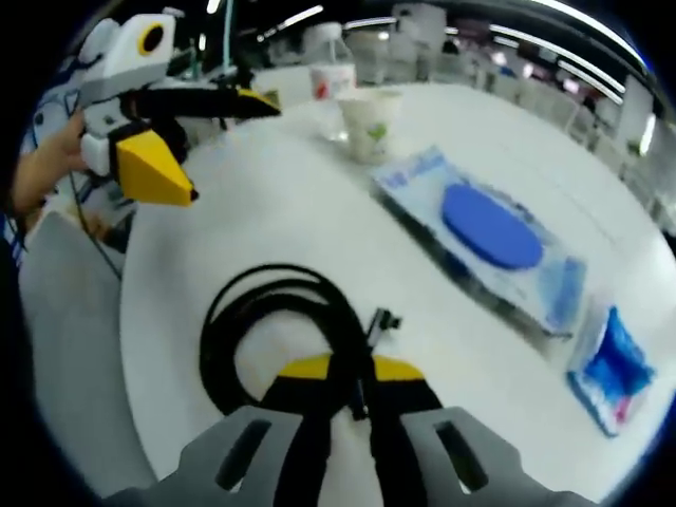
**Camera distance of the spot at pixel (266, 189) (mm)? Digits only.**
231

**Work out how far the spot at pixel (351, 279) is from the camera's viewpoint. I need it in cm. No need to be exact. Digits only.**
16

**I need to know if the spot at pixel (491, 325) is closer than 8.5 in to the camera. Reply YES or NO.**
YES

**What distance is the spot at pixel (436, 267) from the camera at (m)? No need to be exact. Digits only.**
0.16

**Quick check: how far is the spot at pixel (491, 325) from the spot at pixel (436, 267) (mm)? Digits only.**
59

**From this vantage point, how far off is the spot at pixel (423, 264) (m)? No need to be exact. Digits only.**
0.16

